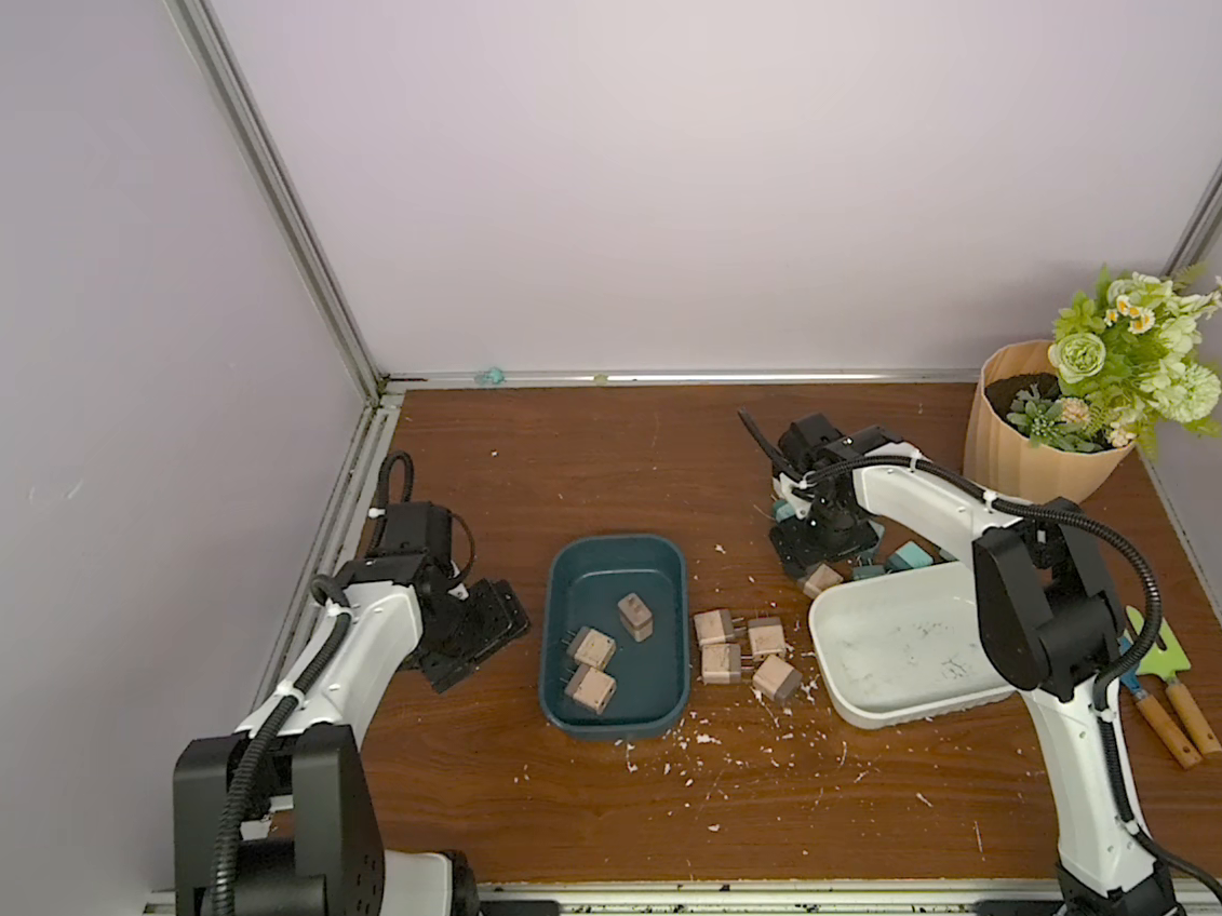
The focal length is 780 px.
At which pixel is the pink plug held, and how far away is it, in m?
(591, 645), 0.916 m
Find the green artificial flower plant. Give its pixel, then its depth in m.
(1123, 357), 0.871 m
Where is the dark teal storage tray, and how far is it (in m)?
(589, 577), 0.995 m
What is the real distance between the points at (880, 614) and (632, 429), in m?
0.45
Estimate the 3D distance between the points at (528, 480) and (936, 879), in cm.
70.6
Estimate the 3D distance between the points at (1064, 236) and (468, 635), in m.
0.91
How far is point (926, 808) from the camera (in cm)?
82.9
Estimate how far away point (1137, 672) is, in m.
0.91
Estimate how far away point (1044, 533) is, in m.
0.63
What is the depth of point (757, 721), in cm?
89.1
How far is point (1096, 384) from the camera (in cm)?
87.7
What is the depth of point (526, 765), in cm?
85.9
